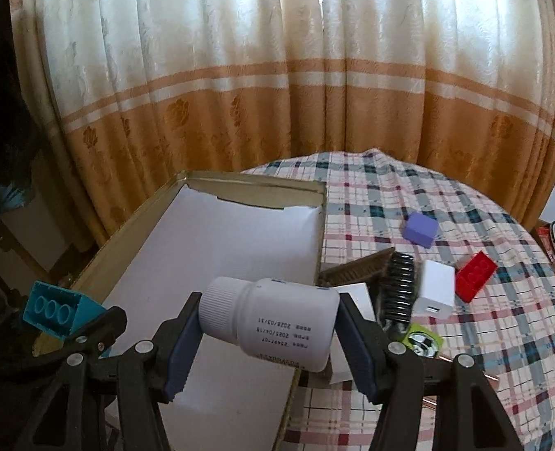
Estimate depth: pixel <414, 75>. That's 411 mm.
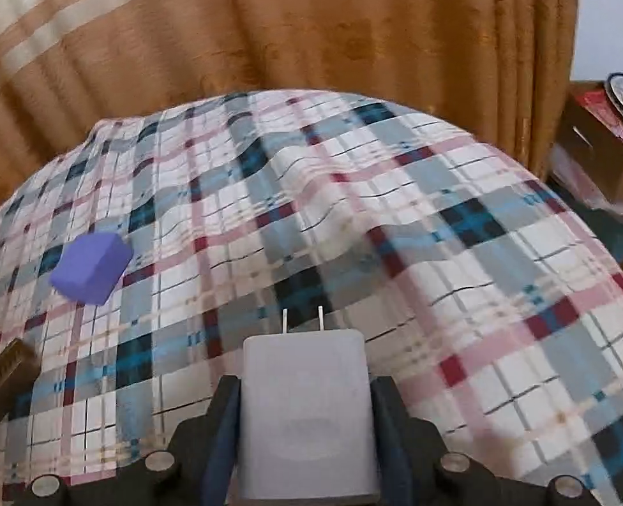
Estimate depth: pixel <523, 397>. That's 102 mm.
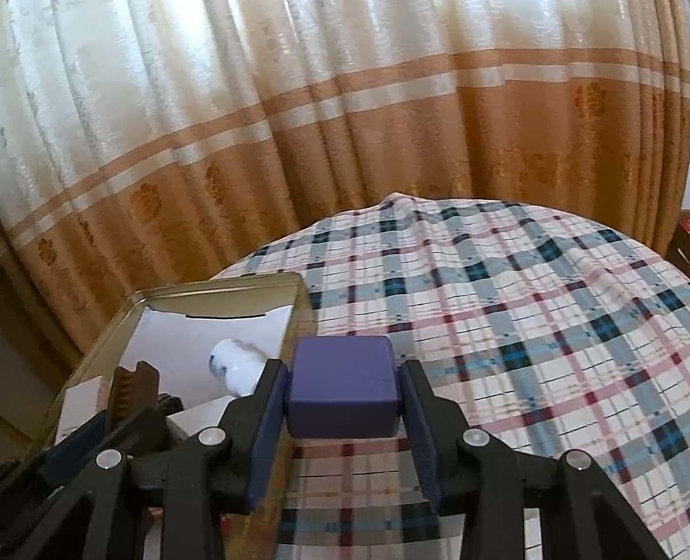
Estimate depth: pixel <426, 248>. That's 360 mm.
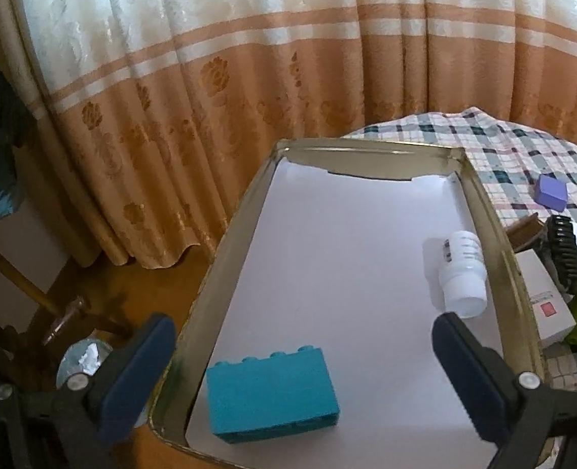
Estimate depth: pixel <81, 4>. That's 477 mm.
